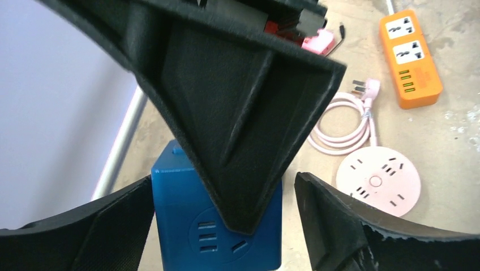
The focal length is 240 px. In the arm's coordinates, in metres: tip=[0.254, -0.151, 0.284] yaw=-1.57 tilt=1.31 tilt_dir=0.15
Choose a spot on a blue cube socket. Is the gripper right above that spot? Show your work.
Blue cube socket: at (202, 248)
Going straight down, the gripper lands at: (230, 177)
Gap right in the picture ≈ 0.004 m
Gap up in the picture ≈ -0.039 m
Picture right, in the arm's axes = (cos(yaw), sin(yaw)) = (cos(-1.57), sin(-1.57)) = (0.001, -1.000)
Picture up, in the arm's axes = (-sin(yaw), cos(yaw)) = (1.000, 0.001)
Move = gap right × picture right + gap up × picture up = 0.004 × (0.001, -1.000) + (-0.039) × (1.000, 0.001) = (-0.039, -0.004) m
New position = tip + move = (0.254, -0.151) + (-0.039, -0.004) = (0.215, -0.155) m
Length of the move = √((-0.039)² + (-0.004)²) = 0.039 m
Lined up (within 0.02 m)? 0.039 ≥ 0.02, so no
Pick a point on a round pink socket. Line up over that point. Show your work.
Round pink socket: at (377, 173)
Going straight down, the gripper lands at: (230, 177)
Gap right in the picture ≈ 0.082 m
Gap up in the picture ≈ 0.053 m
Picture right, in the arm's axes = (cos(yaw), sin(yaw)) = (cos(-1.57), sin(-1.57)) = (0.001, -1.000)
Picture up, in the arm's axes = (-sin(yaw), cos(yaw)) = (1.000, 0.001)
Move = gap right × picture right + gap up × picture up = 0.082 × (0.001, -1.000) + 0.053 × (1.000, 0.001) = (0.053, -0.082) m
New position = tip + move = (0.254, -0.151) + (0.053, -0.082) = (0.307, -0.233) m
Length of the move = √(0.053² + (-0.082)²) = 0.098 m
Already lined up (within 0.02 m)? 0.098 ≥ 0.02, so no
